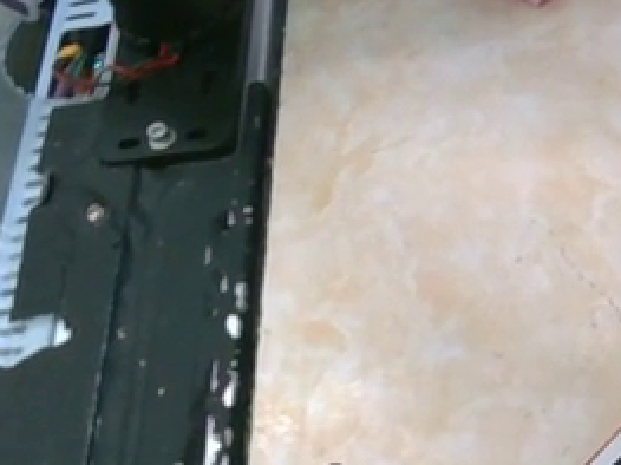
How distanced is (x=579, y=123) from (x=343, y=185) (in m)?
0.12

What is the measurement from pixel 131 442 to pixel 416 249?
0.490 feet

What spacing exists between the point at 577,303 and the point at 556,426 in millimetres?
58

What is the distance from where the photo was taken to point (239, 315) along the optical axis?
0.48 metres

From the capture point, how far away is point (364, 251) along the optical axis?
1.569ft

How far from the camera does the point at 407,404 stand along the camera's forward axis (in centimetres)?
42.6

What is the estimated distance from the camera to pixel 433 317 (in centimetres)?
44.6

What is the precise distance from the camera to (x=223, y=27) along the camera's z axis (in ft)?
1.89

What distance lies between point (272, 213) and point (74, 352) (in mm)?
109

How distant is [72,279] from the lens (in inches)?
20.16

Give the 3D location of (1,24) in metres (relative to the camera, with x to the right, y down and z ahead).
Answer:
(-0.167, -0.114, 0.638)

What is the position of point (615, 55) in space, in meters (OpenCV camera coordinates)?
(0.150, -0.088, 0.498)

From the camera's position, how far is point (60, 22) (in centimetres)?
62.5

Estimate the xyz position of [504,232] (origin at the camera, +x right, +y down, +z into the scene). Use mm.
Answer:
(88, 0, 459)

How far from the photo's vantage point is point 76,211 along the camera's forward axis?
53.6 cm

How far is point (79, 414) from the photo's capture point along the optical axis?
0.47 meters

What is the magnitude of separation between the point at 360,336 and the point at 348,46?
0.18 metres
